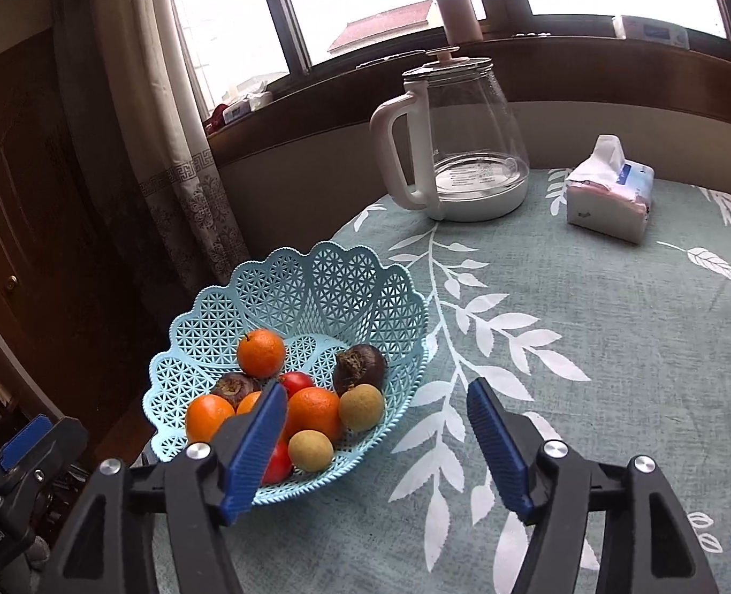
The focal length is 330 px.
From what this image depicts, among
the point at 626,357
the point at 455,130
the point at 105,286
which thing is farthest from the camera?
the point at 105,286

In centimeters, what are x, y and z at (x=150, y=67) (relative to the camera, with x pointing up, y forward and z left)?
(62.2, 58.3, 59.2)

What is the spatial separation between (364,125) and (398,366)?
0.56 m

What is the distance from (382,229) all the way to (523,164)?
196 millimetres

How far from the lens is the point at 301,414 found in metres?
0.18

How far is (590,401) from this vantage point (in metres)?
0.16

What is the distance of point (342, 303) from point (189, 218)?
814 mm

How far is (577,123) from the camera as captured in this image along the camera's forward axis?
0.41m

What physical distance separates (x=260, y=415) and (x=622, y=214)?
34.8 cm

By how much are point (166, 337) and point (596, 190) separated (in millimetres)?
1809

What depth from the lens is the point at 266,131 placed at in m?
0.74

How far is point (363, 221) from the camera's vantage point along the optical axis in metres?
0.42

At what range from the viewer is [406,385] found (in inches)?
7.24

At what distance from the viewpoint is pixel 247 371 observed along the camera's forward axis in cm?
24.1

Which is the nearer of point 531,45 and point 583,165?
point 583,165

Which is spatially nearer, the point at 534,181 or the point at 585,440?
the point at 585,440

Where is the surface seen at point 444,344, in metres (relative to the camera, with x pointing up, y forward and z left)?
(-0.036, 0.240, -0.059)

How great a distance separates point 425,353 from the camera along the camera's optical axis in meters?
0.17

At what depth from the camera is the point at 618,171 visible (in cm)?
26.8

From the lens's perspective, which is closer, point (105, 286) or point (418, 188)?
point (418, 188)

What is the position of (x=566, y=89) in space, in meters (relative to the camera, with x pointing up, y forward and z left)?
(0.339, 0.382, -0.323)

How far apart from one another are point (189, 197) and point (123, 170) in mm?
518

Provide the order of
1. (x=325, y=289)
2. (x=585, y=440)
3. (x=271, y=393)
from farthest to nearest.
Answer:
(x=325, y=289), (x=585, y=440), (x=271, y=393)
